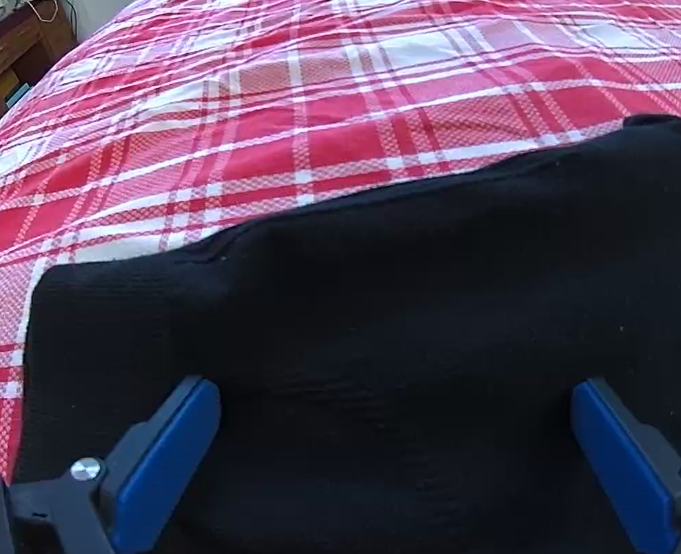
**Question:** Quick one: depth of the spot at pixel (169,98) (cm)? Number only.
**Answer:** 25.1

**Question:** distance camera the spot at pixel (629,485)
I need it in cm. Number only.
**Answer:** 6.3

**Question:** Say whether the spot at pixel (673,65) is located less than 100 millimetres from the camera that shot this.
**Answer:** Nope

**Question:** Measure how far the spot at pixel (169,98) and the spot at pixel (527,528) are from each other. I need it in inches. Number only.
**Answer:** 11.6

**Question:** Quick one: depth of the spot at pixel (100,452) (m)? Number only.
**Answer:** 0.099

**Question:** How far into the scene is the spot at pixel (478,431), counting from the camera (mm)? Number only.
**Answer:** 96

